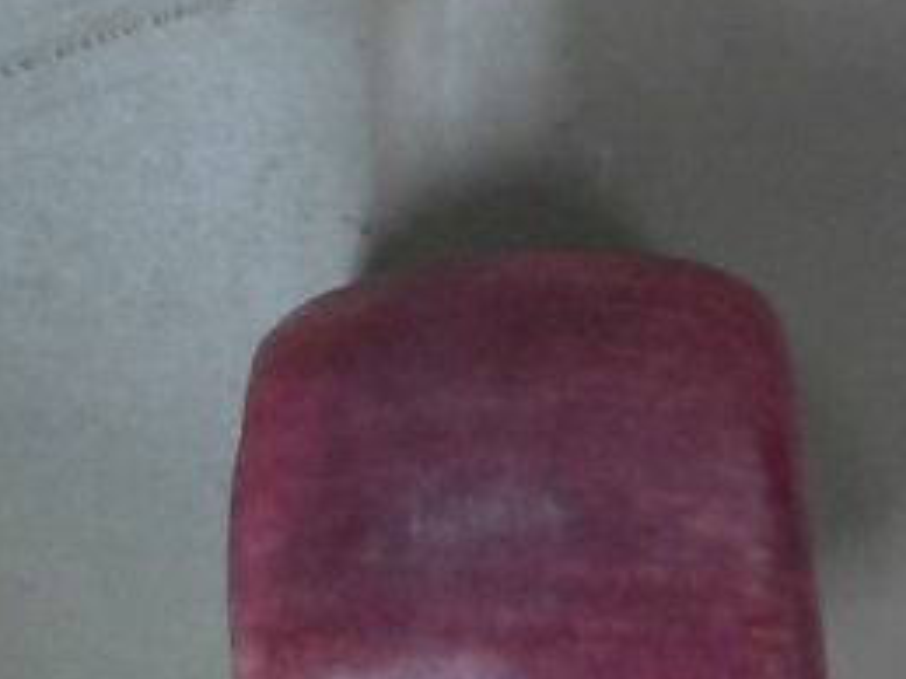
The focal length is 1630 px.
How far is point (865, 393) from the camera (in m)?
0.23
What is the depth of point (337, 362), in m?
0.18
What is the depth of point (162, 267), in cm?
22.9
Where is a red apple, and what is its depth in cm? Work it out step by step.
Pixel: (529, 631)
Edge pixels: (232, 577), (809, 577)
Size in pixels = 809 - 232 = 577 px
Physical size ~ 6.0 cm
Depth = focal length * physical size / size in pixels = 1630 * 6.0 / 577 = 16.9 cm
